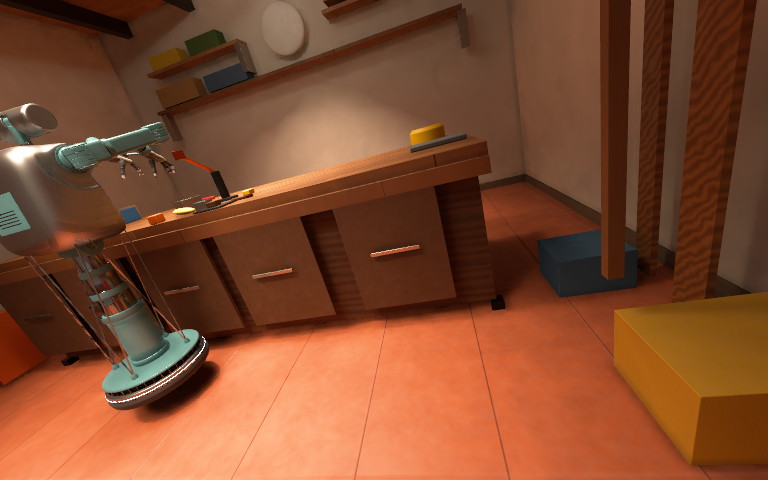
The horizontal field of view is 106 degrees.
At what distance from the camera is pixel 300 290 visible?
169.4 cm

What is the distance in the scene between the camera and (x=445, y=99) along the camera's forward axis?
3.63 metres

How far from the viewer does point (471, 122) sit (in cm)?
369.1

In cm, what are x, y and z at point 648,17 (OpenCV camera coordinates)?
(107.2, -90.2, 117.9)

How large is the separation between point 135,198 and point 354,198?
418.0 cm

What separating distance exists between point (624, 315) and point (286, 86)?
4.20m

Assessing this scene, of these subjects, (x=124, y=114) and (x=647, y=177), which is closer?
(x=647, y=177)

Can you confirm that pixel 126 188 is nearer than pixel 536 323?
No

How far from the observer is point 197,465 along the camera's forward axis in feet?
3.92

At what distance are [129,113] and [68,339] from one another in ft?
11.44

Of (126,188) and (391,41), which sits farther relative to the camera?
(126,188)

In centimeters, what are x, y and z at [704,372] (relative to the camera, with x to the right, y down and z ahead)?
(84.1, 34.8, 76.3)

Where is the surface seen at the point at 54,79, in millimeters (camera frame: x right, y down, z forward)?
(-3820, -1861, 3372)

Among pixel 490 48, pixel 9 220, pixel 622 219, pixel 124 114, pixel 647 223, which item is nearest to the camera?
pixel 622 219

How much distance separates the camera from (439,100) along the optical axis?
11.967ft

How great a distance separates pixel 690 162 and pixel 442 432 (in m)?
1.31

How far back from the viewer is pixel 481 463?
36.80 inches

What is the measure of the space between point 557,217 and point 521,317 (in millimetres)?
1423

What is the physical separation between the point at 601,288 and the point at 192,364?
85.97 inches

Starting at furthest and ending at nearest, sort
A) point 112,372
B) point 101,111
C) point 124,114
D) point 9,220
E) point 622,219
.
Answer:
point 124,114 → point 101,111 → point 112,372 → point 9,220 → point 622,219

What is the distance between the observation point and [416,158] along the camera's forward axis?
52.99 inches

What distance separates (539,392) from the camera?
1.10 metres

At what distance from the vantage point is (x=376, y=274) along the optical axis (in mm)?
1585
